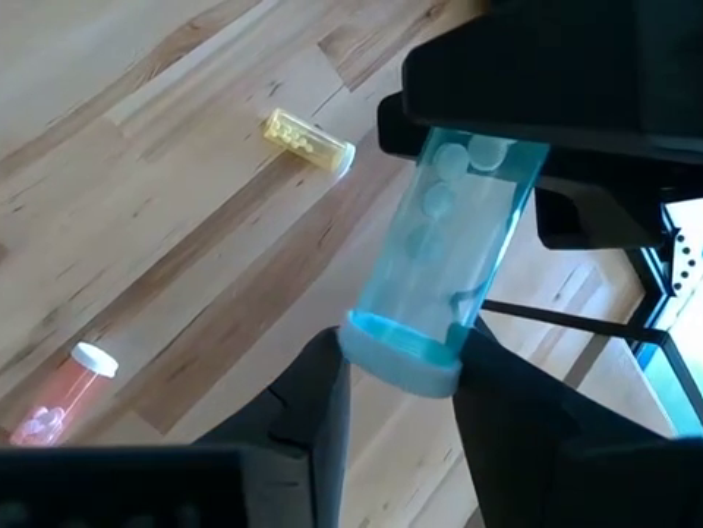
Q1. Please report the distance between the lens and point (28, 408). (in centimeters) Return JSON.
A1. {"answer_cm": 27.9}

Q2. What's the range from the camera to point (79, 253), in centimeters? Return JSON.
A2. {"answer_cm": 28.7}

Q3. Checking: how far is point (79, 253) from point (28, 65), in centimeters? Return JSON.
A3. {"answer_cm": 10.9}

Q4. Could you estimate how much farther point (593, 297) is from the camera than point (147, 162), in centimeters? Return JSON.
A4. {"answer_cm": 21.7}

Q5. How far is point (81, 107) from me, looking through this camera, in centimeters? Return JSON.
A5. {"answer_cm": 28.3}

